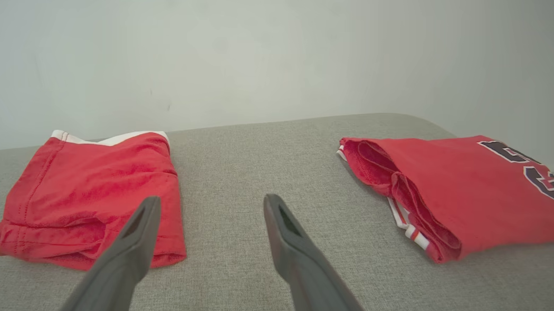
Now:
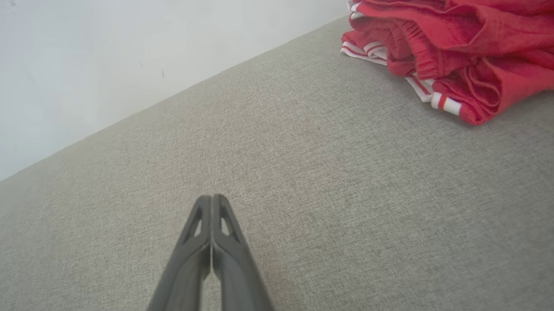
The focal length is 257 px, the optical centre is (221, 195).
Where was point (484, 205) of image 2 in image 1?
out of view
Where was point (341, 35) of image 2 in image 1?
[339, 137]
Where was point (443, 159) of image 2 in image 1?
[406, 286]
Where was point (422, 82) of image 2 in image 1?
[400, 208]
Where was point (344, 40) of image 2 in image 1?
[342, 143]
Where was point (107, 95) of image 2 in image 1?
[109, 106]
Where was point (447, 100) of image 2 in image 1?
[419, 234]
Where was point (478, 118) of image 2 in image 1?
[440, 258]
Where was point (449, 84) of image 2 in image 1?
[422, 220]
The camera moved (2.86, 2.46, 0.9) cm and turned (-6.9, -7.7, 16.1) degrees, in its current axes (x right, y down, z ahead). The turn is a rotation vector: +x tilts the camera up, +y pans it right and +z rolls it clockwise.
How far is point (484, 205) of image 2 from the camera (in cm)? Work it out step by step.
In image 1: out of view, so can't triangulate
Estimated depth ≈ 13.5 cm
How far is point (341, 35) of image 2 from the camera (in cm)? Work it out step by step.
In image 1: (339, 137)
Lens distortion: small
Corrected for the turn = (339, 137) rotated by (6.9, 7.7, -16.1) degrees = (361, 58)
Disparity in y = 58 - 35 = 23 px
Pixels from centre = 58 - 195 = -137 px
Depth = (focal length × move down - pixels from centre × move ahead) / disparity = (257 × 2.46 - (-137) × 0.9) / 23 = (632.22 - (-123.3)) / 23 = 755.52 / 23 = 32.8 cm
